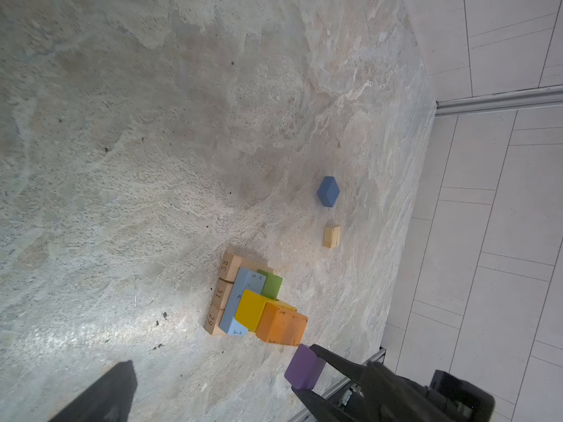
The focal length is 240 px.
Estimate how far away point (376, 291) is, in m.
0.630
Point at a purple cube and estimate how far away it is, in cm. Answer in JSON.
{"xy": [304, 369], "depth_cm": 19.7}
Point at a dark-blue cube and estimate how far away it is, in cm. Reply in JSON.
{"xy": [328, 191], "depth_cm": 34.5}
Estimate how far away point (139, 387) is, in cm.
21.1
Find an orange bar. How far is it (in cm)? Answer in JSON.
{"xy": [282, 323], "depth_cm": 21.4}
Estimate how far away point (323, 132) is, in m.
0.334
